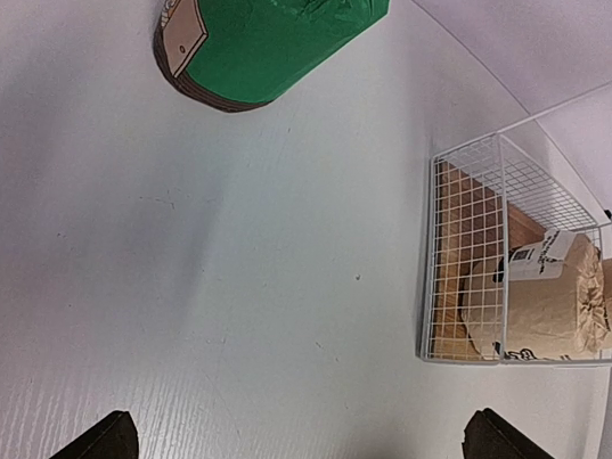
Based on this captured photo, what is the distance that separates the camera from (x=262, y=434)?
232 millimetres

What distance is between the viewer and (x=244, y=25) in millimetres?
175

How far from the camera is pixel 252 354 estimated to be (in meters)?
0.24

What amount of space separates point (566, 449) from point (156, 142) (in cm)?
72.1

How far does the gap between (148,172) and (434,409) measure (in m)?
0.31

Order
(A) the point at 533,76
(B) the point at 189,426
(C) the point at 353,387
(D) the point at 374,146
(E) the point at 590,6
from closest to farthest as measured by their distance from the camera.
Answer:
(B) the point at 189,426
(C) the point at 353,387
(D) the point at 374,146
(E) the point at 590,6
(A) the point at 533,76

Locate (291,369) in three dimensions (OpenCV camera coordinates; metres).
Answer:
(-0.010, 0.095, 0.252)

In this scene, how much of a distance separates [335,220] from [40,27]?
10.26 inches

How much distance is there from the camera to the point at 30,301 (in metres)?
0.17

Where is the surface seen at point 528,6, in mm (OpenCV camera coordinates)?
(295, -299, 400)

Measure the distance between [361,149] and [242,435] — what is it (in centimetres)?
24.1

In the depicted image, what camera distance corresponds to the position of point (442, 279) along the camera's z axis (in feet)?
1.10

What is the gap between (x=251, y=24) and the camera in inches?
6.82

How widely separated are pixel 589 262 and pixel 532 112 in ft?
1.32

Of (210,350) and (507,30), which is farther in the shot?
(507,30)

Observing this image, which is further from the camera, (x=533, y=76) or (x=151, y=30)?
(x=533, y=76)

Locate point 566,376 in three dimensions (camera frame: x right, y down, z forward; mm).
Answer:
(415, 230, 489)

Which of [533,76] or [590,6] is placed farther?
[533,76]

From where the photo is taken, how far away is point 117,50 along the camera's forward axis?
22.6 centimetres

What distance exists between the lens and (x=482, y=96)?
466mm

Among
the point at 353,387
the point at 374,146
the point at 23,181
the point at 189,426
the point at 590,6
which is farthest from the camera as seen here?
the point at 590,6

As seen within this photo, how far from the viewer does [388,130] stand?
346 mm

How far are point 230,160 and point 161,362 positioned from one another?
139 millimetres
